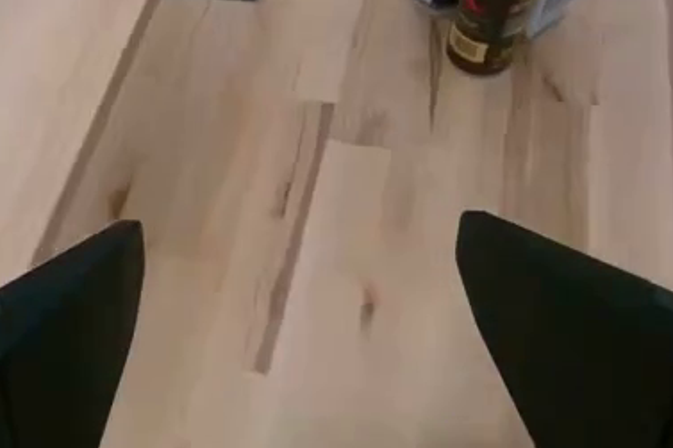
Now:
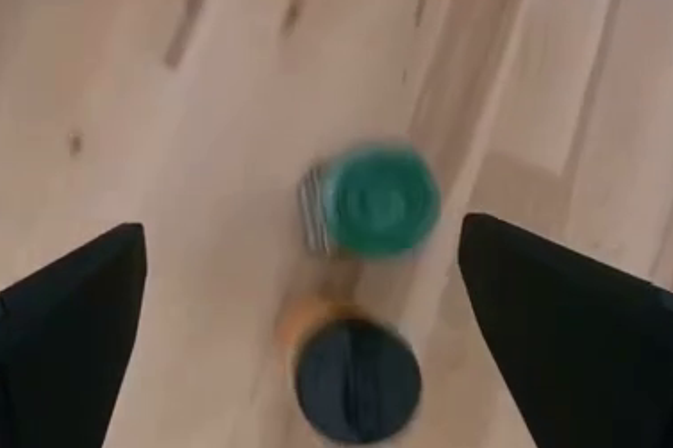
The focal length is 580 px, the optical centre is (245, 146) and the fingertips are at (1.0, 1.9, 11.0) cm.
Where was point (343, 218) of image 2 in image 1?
out of view
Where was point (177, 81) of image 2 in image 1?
[268, 385]
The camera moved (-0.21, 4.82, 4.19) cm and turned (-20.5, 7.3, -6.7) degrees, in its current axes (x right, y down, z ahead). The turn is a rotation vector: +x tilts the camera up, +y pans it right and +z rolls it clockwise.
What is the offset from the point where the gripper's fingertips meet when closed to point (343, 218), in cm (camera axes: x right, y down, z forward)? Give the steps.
Match in image 1: out of view, so can't triangulate
Depth by eye: about 21.2 cm
Right of the camera = (x - centre x) * depth / focal length = (343 - 245) * 21.2 / 580 = 3.6 cm
Down from the camera = (y - centre y) * depth / focal length = (218 - 146) * 21.2 / 580 = 2.6 cm
From the fingertips = (right, down, depth) - fingertips = (3.6, 2.6, 21.2) - (1.0, 1.9, 11.0) = (2.6, 0.7, 10.2) cm
Would closing now pinch that exact spot? no
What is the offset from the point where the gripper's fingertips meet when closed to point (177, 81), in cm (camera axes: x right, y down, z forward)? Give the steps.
Match in image 1: (268, 385)
Lens distortion: small
With the camera's turn undone = (268, 385) rotated by (20.5, -7.3, 6.7) degrees = (180, 163)
Parallax in y = 163 - 81 = 82 px
Pixels from centre = 163 - 146 = 17 px
Depth = (focal length * move down - pixels from centre * move ahead) / parallax = (580 * 4.82 - 17 * 4.19) / 82 = (2795.6 - 71.23) / 82 = 2724.37 / 82 = 33.2 cm
Right of the camera = (x - centre x) * depth / focal length = (177 - 245) * 33.2 / 580 = -3.9 cm
Down from the camera = (y - centre y) * depth / focal length = (81 - 146) * 33.2 / 580 = -3.7 cm
From the fingertips = (right, down, depth) - fingertips = (-3.9, -3.7, 33.2) - (1.0, 1.9, 11.0) = (-4.9, -5.6, 22.2) cm
Would closing now pinch that exact spot? no
